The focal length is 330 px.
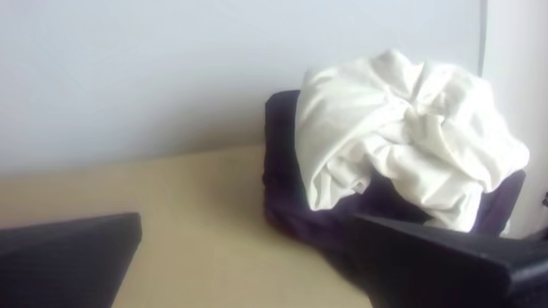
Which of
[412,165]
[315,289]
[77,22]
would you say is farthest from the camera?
[77,22]

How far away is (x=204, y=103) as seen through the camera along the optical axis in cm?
67.0

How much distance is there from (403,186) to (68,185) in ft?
1.848

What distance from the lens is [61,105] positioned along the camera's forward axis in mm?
622

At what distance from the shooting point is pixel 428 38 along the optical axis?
641 millimetres

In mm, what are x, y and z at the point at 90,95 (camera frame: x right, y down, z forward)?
(-390, -123, 621)

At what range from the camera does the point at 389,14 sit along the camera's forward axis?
606 millimetres

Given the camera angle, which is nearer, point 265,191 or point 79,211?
point 265,191

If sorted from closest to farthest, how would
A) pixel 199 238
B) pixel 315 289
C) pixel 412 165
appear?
pixel 412 165 → pixel 315 289 → pixel 199 238

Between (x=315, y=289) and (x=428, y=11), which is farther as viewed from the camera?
(x=428, y=11)

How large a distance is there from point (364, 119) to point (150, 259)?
0.304m

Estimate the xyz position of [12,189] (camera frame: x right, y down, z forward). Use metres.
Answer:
(-0.549, 0.084, 0.538)

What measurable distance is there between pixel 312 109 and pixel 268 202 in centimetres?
10.1

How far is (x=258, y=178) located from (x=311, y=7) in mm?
337

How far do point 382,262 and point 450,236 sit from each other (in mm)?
23

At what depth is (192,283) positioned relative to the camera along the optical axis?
0.353m

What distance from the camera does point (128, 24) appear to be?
0.555 meters

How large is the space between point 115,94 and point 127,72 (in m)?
0.058

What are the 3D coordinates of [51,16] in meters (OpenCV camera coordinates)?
(-0.442, -0.273, 0.513)

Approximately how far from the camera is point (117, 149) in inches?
27.64

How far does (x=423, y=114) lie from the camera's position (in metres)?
0.293

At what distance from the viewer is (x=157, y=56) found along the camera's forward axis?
600mm

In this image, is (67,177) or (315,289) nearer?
(315,289)
